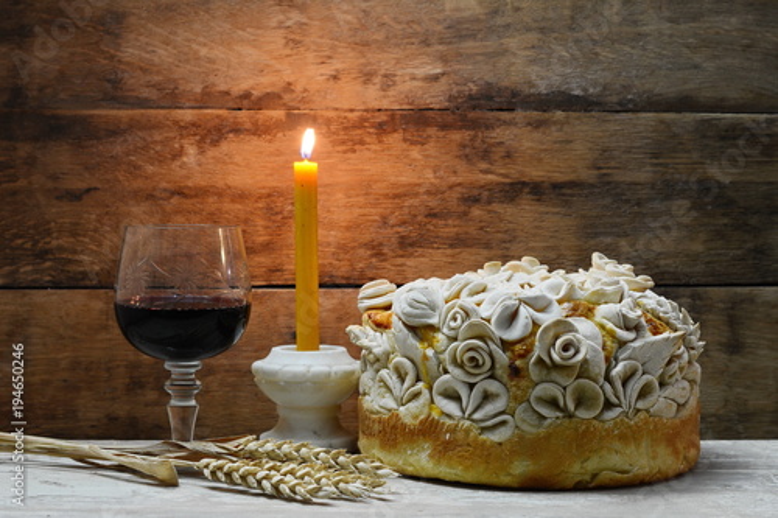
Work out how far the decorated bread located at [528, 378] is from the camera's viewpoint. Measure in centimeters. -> approx. 93.2 cm
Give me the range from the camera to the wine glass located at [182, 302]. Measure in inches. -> approx. 39.3 in
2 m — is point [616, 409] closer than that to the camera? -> yes
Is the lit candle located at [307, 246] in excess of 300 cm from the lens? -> no
